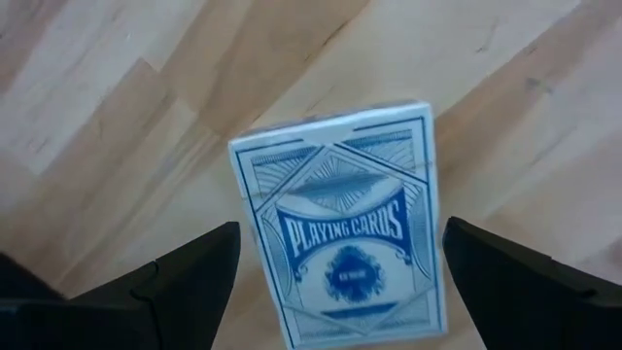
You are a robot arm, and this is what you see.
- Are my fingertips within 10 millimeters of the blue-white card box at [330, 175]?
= no
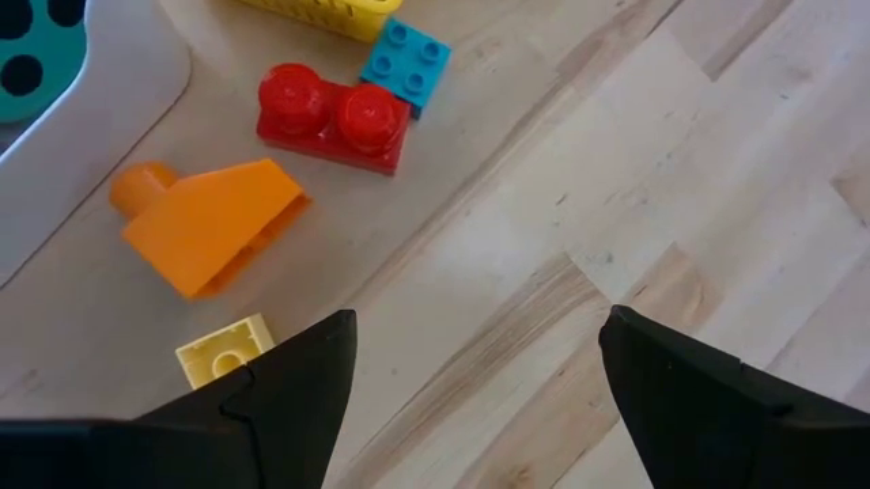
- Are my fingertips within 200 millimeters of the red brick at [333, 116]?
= yes
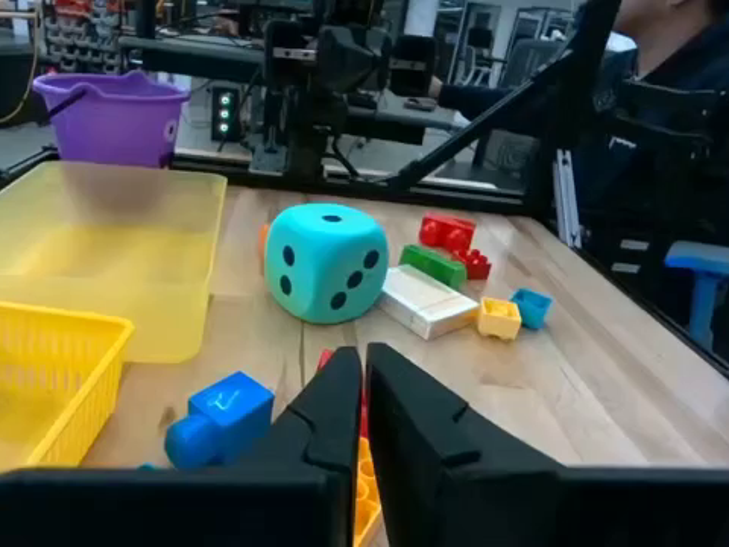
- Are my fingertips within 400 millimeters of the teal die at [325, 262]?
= yes
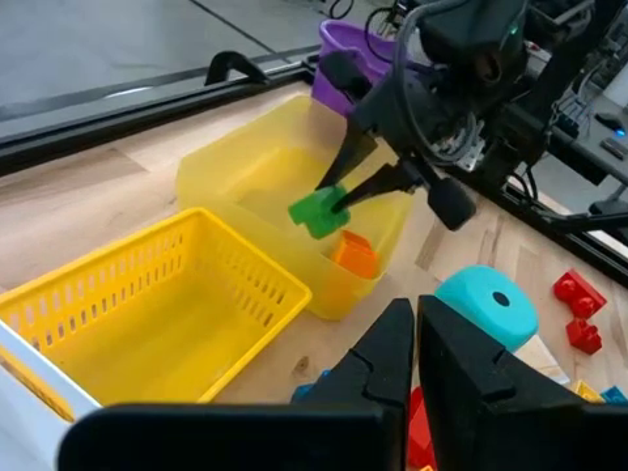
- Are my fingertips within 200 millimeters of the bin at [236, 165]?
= no
